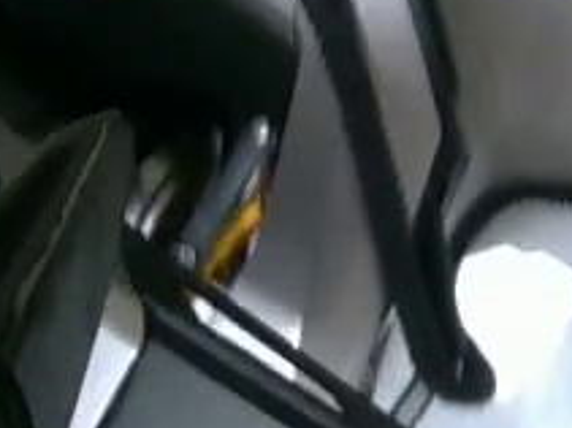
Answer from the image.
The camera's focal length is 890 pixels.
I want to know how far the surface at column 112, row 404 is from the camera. around 30.0 centimetres
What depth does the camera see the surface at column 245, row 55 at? around 53.8 centimetres
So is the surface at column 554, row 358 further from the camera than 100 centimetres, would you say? no
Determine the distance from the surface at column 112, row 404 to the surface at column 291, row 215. around 25.5 centimetres
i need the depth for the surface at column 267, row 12 around 52.6 centimetres
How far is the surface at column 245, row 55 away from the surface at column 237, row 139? around 5.3 centimetres
